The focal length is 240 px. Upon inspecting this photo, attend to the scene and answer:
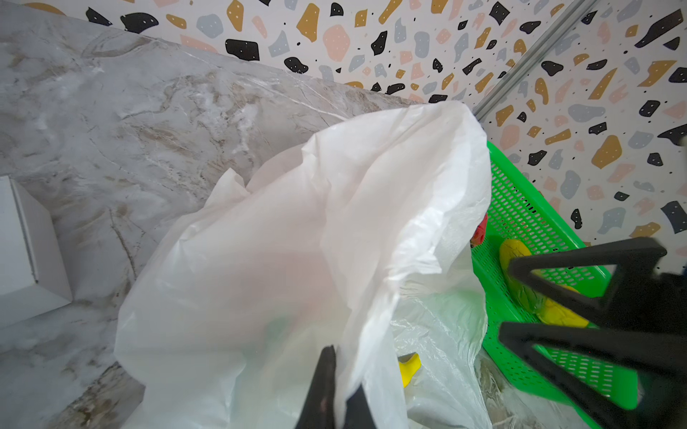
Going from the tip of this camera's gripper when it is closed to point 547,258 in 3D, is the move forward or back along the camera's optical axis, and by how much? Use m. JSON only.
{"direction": "forward", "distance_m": 0.086}

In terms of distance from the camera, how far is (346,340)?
85 mm

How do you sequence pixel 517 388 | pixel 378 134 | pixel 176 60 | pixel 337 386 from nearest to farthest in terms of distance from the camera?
pixel 337 386 < pixel 378 134 < pixel 517 388 < pixel 176 60

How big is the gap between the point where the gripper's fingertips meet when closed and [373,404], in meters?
0.02

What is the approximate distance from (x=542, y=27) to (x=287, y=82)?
60.5cm

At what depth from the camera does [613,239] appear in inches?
20.48

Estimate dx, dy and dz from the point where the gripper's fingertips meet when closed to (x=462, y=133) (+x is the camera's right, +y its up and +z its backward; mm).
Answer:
(67, 97, -35)

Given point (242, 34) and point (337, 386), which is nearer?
point (337, 386)

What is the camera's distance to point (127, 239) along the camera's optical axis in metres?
0.24

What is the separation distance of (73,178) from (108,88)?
132 mm

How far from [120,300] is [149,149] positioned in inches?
6.67

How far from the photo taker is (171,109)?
328mm

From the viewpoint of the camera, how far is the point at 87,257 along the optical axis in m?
0.22

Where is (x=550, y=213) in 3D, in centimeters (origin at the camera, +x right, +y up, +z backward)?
(36.3, 2.1, -41.4)

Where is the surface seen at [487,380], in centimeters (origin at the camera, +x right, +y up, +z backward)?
(20.6, -19.9, -33.3)

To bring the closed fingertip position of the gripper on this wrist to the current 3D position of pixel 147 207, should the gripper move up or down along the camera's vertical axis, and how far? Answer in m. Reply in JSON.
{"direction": "up", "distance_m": 0.070}

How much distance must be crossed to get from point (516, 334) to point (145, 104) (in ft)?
1.47

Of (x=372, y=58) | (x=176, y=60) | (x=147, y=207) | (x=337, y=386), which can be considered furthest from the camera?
(x=372, y=58)

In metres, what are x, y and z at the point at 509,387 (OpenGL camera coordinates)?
(0.243, -0.214, -0.341)

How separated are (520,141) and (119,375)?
88.5 centimetres

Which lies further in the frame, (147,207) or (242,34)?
(242,34)

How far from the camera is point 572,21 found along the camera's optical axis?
539 millimetres

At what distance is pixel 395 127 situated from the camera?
0.546 feet

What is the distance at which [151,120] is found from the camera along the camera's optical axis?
309mm

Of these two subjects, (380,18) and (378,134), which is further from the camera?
(380,18)

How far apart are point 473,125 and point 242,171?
11.13 inches

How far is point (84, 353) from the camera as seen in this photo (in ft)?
0.64
